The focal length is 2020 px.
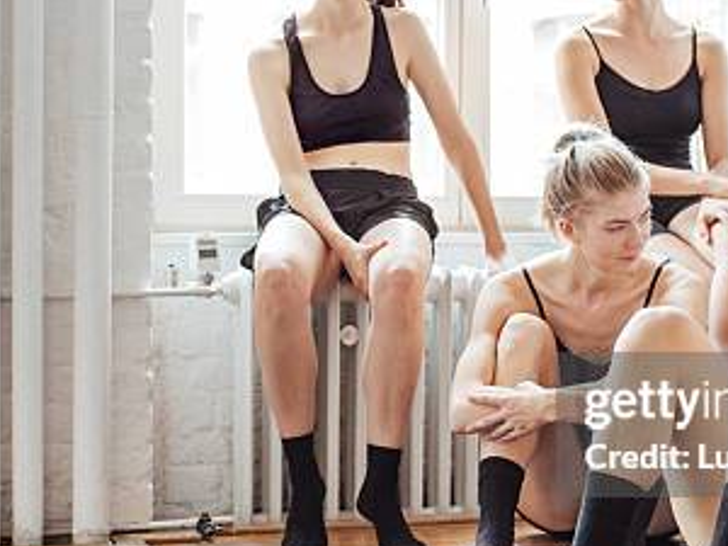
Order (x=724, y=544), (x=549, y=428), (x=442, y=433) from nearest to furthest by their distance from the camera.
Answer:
(x=724, y=544) → (x=549, y=428) → (x=442, y=433)

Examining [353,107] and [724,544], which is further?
[353,107]

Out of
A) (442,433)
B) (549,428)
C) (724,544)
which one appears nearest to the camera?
(724,544)

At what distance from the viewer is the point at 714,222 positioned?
4.41m

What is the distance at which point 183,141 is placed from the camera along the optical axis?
5.00 metres

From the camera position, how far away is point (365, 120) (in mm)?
4601

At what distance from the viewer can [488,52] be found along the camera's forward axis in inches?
204

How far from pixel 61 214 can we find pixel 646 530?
4.79 ft

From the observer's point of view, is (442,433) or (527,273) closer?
(527,273)

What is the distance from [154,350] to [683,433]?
1.87 metres

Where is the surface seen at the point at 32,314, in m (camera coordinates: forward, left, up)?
(4.37, 0.71, -0.09)

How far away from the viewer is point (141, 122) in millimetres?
4581

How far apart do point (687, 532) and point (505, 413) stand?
1.99ft

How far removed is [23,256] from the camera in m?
4.37

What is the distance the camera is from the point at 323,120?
4569 mm

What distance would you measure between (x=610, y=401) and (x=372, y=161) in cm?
155

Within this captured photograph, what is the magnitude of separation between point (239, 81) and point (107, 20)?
0.65m

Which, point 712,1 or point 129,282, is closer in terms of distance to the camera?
point 129,282

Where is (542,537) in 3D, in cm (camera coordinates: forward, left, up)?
(440, -39, -58)

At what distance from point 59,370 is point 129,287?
242 millimetres

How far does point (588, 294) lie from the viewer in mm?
3974

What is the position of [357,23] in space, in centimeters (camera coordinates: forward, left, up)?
(462, 1, 57)

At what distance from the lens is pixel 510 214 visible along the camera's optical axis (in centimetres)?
519
